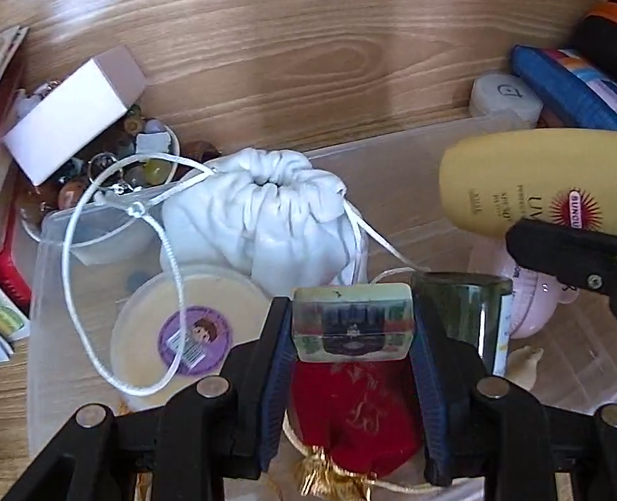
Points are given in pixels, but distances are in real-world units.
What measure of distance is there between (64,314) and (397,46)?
11.08 inches

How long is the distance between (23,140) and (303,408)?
0.19m

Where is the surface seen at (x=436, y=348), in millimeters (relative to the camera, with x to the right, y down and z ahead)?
(30, 24, 95)

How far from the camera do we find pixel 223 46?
0.801ft

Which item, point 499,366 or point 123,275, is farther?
point 123,275

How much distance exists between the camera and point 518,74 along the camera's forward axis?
0.30m

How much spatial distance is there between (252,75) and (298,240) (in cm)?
17.0

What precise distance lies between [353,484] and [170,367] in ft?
0.28

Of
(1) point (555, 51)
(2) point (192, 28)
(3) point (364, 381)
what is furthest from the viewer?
(1) point (555, 51)

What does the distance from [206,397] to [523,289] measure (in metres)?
0.14

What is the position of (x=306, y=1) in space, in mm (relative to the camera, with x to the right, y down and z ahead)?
(-5, -162, 236)

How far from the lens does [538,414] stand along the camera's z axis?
0.07 meters

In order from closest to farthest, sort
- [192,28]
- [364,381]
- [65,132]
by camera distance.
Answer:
[364,381] → [65,132] → [192,28]

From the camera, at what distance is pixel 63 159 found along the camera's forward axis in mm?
188

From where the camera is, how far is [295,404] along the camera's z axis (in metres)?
0.16

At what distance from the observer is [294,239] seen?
0.15 metres

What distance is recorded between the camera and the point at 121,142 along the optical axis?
8.61 inches

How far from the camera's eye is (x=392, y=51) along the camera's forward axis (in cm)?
28.3

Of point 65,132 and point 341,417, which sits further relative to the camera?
point 65,132

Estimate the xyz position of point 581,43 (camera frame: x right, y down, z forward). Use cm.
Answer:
(24.1, -18.0, 27.5)

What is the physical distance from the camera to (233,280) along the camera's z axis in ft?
0.52

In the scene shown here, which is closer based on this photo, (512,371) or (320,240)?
(320,240)

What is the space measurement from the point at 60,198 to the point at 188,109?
11.6 cm
